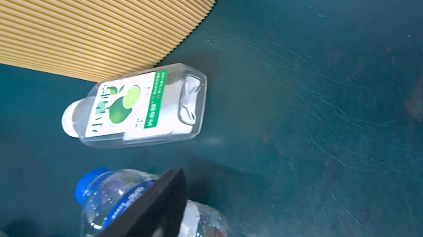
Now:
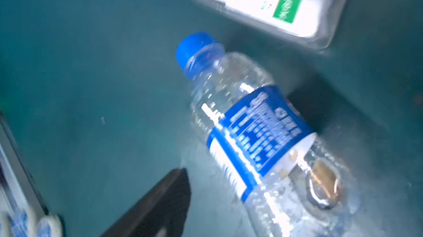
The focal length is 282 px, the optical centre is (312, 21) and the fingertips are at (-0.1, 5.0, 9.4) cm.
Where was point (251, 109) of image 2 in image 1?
[128, 202]
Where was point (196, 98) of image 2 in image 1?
[85, 217]
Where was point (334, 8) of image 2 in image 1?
[199, 102]
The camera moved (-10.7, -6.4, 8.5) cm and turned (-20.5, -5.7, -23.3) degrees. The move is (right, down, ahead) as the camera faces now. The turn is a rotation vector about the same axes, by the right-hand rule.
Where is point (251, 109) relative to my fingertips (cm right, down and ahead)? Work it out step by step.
Same point in image 1: (128, 202)
Lens distortion: small
Without the rotation = (128, 202) rotated by (20.5, 5.7, 23.3) degrees = (152, 13)
Shift in x = 152 − 251 = -99 px
Pixels from centre = 152 − 312 = -160 px
Depth = (focal length × move right − pixels from centre × move ahead) / shift = (282 × (-10.7) − (-160) × 8.5) / (-99) = (-3017.4 − (-1360)) / (-99) = -1657.4 / (-99) = 16.7 cm
Right of the camera ≈ -3.7 cm
Down from the camera ≈ 5.0 cm
From the fingertips = (right, down, depth) − fingertips = (-3.7, 5.0, 16.7) − (-0.1, 5.0, 9.4) = (-3.6, 0.0, 7.3) cm
If I closed now, would that point be between the fingertips? no
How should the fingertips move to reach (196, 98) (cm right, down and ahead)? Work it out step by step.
Same point in image 1: (85, 217)
Lens distortion: small, but non-square pixels can throw off triangulation
Depth by eye ≈ 17.9 cm
Right of the camera ≈ -7.4 cm
Down from the camera ≈ 4.6 cm
From the fingertips = (right, down, depth) − fingertips = (-7.4, 4.6, 17.9) − (-0.1, 5.0, 9.4) = (-7.3, -0.4, 8.5) cm
If I closed now, would that point be between the fingertips? no
